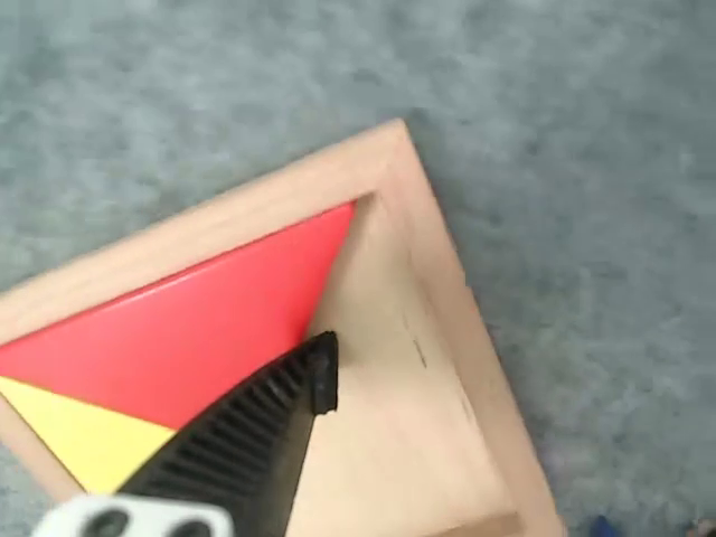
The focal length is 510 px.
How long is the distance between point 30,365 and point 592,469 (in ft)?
0.51

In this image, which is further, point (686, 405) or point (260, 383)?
point (686, 405)

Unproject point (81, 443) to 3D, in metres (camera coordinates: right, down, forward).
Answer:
(-0.072, 0.048, 0.136)

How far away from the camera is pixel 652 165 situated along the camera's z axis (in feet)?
0.38

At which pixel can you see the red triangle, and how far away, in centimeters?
(191, 324), 12.2 centimeters

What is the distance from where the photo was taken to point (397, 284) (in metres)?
0.12

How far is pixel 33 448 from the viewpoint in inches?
5.39

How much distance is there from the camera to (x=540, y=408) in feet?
0.47

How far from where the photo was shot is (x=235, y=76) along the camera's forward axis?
0.11 metres

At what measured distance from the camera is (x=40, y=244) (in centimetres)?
12.4

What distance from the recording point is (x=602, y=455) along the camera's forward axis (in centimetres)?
14.9

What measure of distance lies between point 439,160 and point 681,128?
53mm

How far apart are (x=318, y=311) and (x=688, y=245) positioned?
90 millimetres

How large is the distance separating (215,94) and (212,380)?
69 millimetres

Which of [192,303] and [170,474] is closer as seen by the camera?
[170,474]

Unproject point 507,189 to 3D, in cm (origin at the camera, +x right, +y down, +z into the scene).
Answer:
(3.6, -1.7, 11.7)

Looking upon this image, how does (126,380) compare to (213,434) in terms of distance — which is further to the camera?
(126,380)

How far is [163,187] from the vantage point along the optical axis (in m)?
0.12
